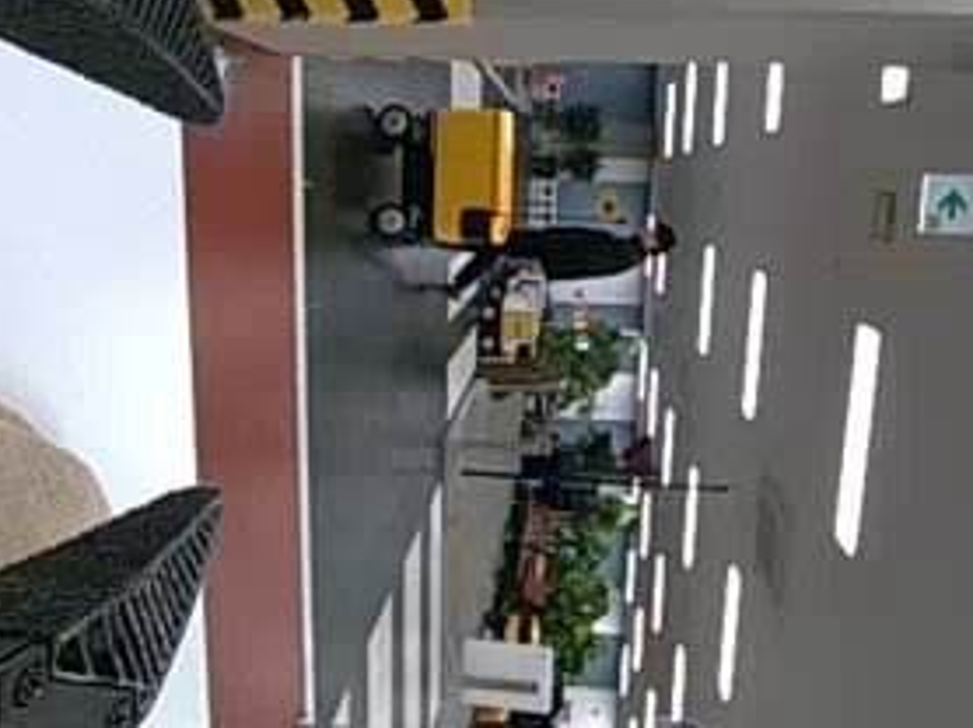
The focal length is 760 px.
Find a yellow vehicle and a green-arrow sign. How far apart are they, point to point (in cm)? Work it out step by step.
Yellow vehicle: pixel (453, 211), depth ≈ 410.1 cm
Green-arrow sign: pixel (953, 204), depth ≈ 284.5 cm
Difference in the image plane ≈ 199.9 cm
Depth difference = 410.1 − 284.5 = 125.6 cm
Straight-line distance = √(difference in the image plane² + depth difference²) = √(199.9² + 125.6²) = 236.1 cm
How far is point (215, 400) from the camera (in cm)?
240.8
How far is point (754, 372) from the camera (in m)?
6.445
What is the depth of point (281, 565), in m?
3.047
